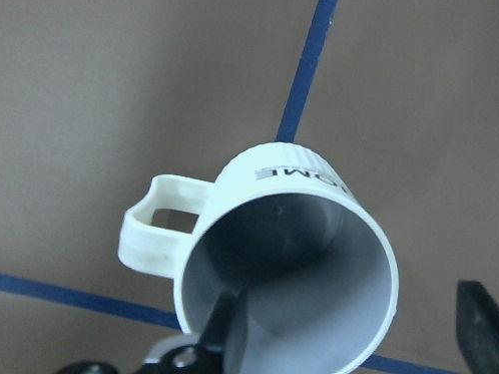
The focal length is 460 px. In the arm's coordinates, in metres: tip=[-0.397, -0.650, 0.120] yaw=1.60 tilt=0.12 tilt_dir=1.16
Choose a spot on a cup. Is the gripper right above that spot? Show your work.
Cup: at (283, 238)
Going straight down, the gripper lands at: (312, 202)
Error right in the picture ≈ -0.018 m
Error up in the picture ≈ -0.021 m
Picture right, in the arm's axes = (cos(yaw), sin(yaw)) = (cos(1.60), sin(1.60)) = (-0.029, 1.000)
Picture up, in the arm's axes = (-sin(yaw), cos(yaw)) = (-1.000, -0.029)
Move = error right × picture right + error up × picture up = -0.018 × (-0.029, 1.000) + (-0.021) × (-1.000, -0.029) = (0.022, -0.017) m
Target = tip + move = (-0.397, -0.650) + (0.022, -0.017) = (-0.375, -0.667) m
Length of the move = √(0.022² + (-0.017)²) = 0.028 m
Lined up (within 0.02 m)? 0.028 ≥ 0.02, so no
